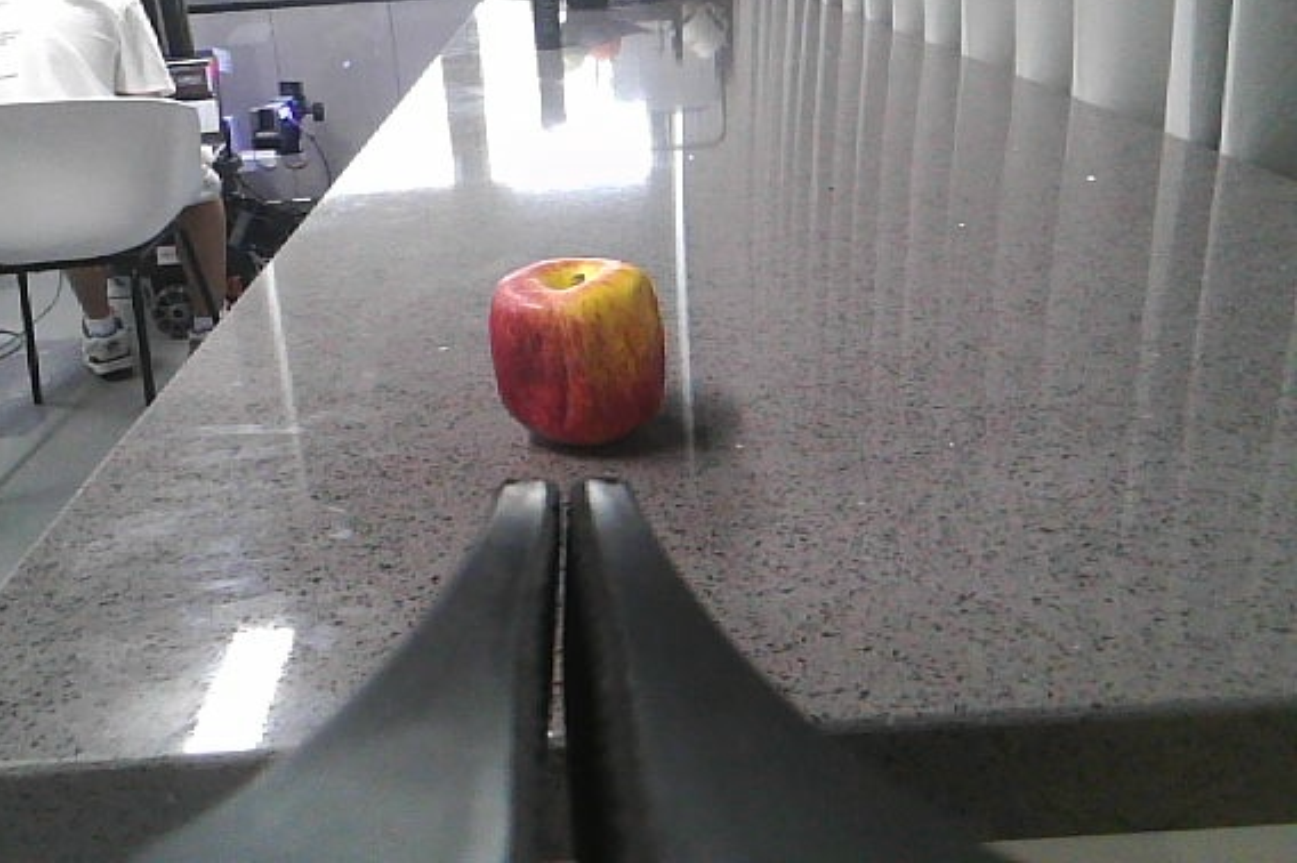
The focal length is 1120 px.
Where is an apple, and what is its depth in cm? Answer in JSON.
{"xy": [574, 320], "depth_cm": 41.1}
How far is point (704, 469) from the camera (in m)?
0.41
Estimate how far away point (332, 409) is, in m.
0.49
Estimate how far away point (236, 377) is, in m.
0.54
